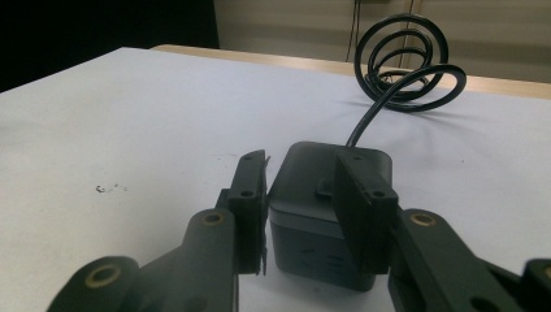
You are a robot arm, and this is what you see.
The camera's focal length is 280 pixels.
<question>i need the depth for the box at 325,208</question>
<answer>13.3 cm</answer>
<question>So how far away from us is the surface at 48,195 in this picture?</question>
<answer>24.3 cm</answer>
<question>I want the depth gap: how far behind the surface at 433,256 is the surface at 507,209?</question>
<answer>13.6 cm</answer>
